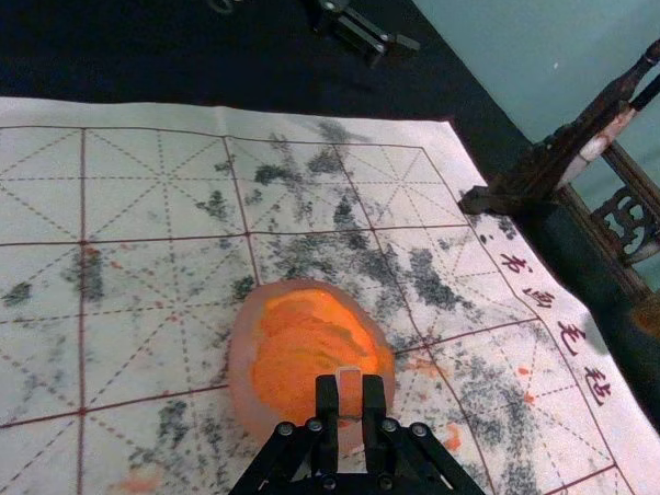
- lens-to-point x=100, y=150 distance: 0.30 m
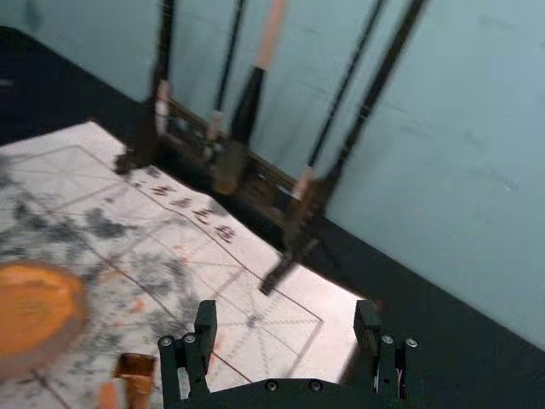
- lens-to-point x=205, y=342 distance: 0.14 m
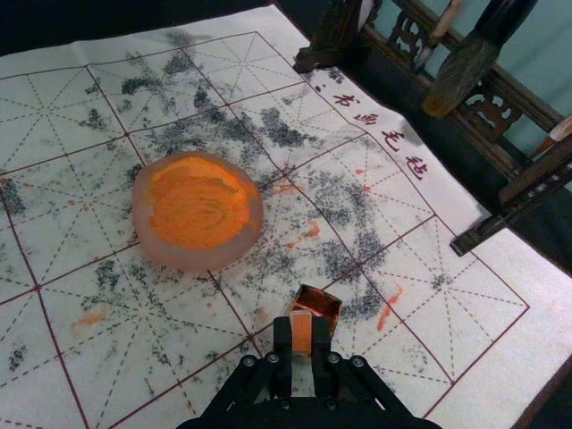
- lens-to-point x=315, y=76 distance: 0.39 m
